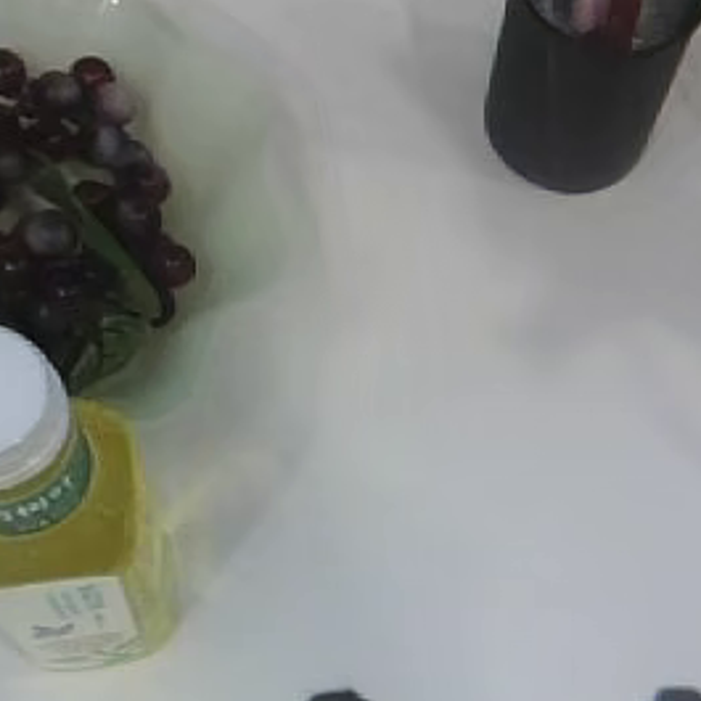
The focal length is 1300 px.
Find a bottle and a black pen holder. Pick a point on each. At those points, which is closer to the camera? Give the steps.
Bottle: at (41, 519), depth ≈ 36.9 cm
Black pen holder: at (575, 99), depth ≈ 54.9 cm
Depths: 36.9 < 54.9
Answer: bottle
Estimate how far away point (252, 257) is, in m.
0.539
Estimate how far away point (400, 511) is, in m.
0.546
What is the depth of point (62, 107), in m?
0.547
